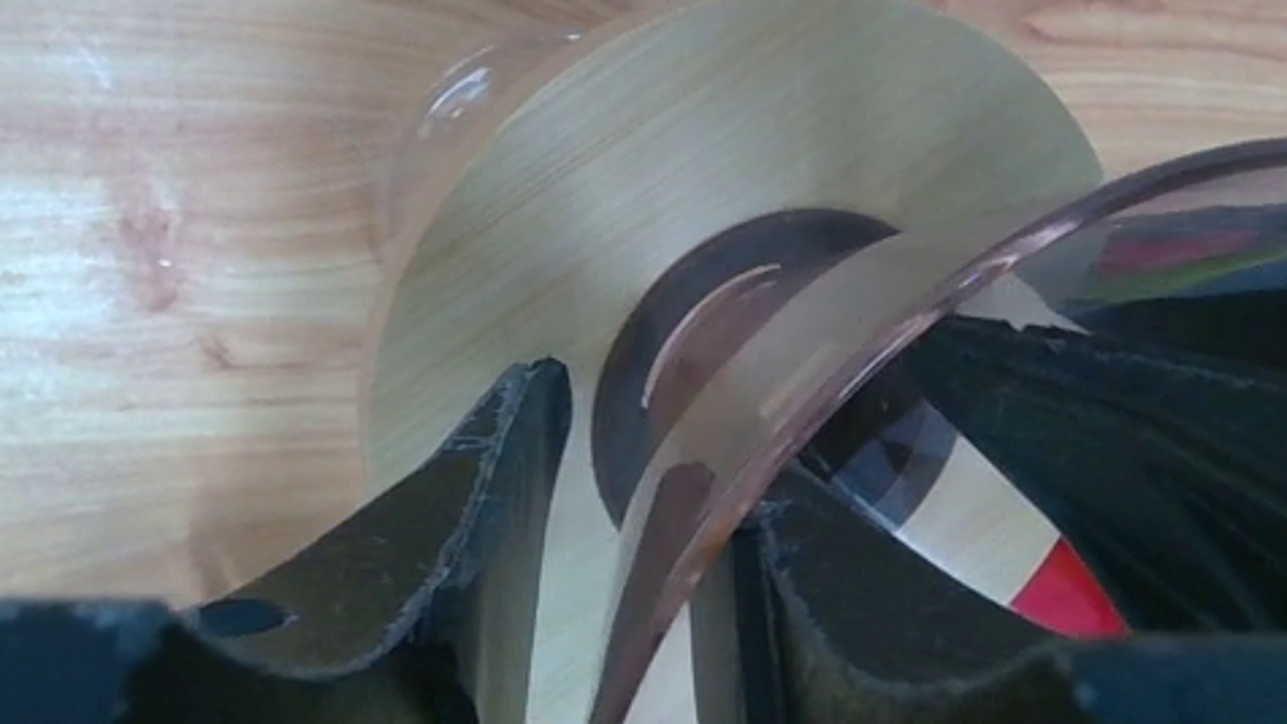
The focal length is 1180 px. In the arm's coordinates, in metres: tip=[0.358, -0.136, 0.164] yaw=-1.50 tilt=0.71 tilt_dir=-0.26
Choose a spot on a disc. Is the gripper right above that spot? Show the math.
Disc: at (741, 109)
Spot straight below the gripper: (588, 357)
Error right in the image ~ 0.020 m
Error up in the image ~ 0.034 m
Image right, in the arm's axes = (cos(yaw), sin(yaw)) = (cos(-1.50), sin(-1.50)) = (0.071, -0.997)
Image up, in the arm's axes = (-sin(yaw), cos(yaw)) = (0.997, 0.071)
Move = error right * image right + error up * image up = 0.020 * (0.071, -0.997) + 0.034 * (0.997, 0.071) = (0.035, -0.018) m
New position = tip + move = (0.358, -0.136) + (0.035, -0.018) = (0.393, -0.154) m
Distance to move = sqrt(0.035**2 + (-0.018)**2) = 0.039 m
Lined up (within 0.02 m)? 0.039 >= 0.02, so no
